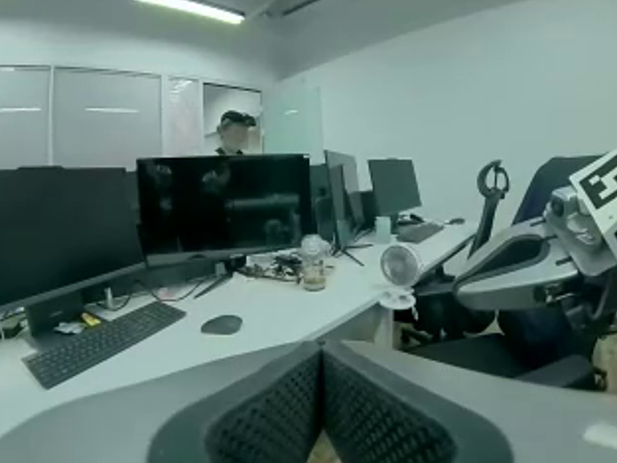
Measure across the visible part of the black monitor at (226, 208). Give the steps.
Actual size ≈ 35.0 cm
Edges: (223, 157), (230, 255)
Apparent size = √((230 − 223)² + (255 − 157)²) = 98 px
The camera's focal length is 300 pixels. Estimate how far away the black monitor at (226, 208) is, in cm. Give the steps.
Depth = focal length × actual size ÷ apparent size = 300 × 35.0 ÷ 98 = 107.1 cm
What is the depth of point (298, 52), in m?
4.005
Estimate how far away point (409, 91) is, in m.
3.058
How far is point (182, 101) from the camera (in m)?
3.304
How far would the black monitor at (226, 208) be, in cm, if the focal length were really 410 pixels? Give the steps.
Depth = focal length × actual size ÷ apparent size = 410 × 35.0 ÷ 98 = 146.4 cm
